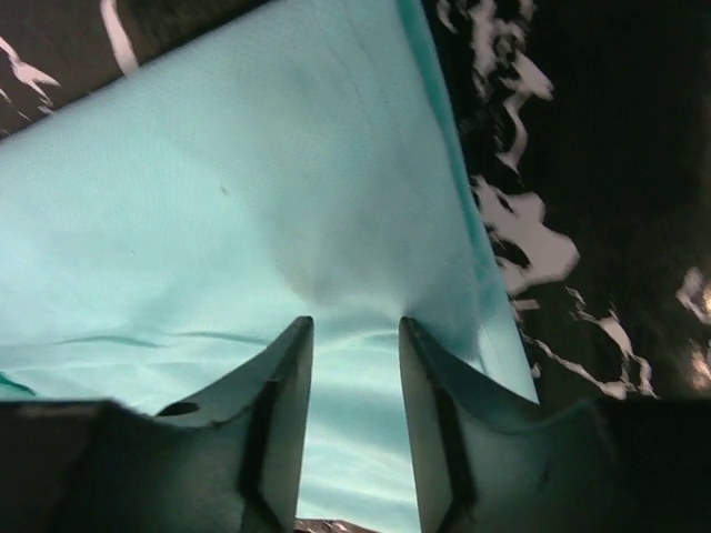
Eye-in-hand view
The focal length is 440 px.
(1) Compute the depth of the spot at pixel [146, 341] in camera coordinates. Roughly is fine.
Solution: Approximately 8 inches.
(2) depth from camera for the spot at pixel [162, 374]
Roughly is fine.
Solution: I'd say 9 inches.
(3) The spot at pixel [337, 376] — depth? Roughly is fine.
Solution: The camera is 8 inches from the spot at pixel [337, 376].
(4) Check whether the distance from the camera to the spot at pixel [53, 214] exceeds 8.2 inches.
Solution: Nope.
